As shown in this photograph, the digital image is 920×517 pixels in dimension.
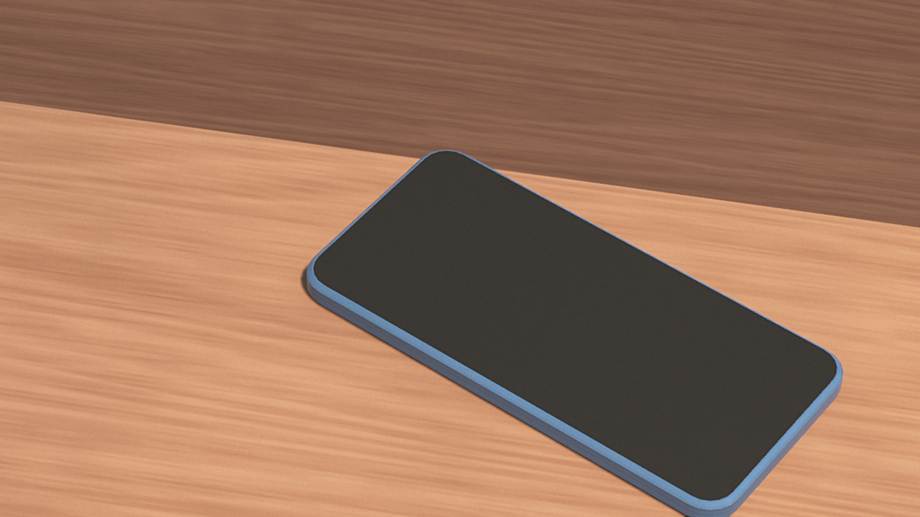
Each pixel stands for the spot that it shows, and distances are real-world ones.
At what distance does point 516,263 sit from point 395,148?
42.33 inches

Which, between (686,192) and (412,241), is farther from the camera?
(686,192)

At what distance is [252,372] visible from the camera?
91.9 centimetres

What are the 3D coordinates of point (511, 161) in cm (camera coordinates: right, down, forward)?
(3.3, -6.2, 200.7)

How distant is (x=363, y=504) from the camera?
886mm

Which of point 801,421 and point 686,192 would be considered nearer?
point 801,421

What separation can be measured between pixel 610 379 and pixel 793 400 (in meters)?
0.053

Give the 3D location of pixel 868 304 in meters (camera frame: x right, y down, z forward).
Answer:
(0.122, 0.014, 0.944)

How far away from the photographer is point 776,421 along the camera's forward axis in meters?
0.900

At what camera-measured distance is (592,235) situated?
0.949 meters

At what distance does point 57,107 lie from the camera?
2.030 metres

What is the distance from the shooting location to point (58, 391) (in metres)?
0.912

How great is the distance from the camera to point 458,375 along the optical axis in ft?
2.997

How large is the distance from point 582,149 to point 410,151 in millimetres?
110

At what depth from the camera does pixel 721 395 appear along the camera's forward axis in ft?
2.974

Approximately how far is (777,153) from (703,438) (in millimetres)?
1136

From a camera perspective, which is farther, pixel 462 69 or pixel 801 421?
pixel 462 69

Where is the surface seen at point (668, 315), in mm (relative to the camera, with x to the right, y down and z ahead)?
(62, 17, 927)

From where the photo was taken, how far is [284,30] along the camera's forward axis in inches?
82.11

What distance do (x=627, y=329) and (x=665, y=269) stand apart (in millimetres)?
27

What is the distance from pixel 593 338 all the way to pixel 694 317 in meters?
0.031
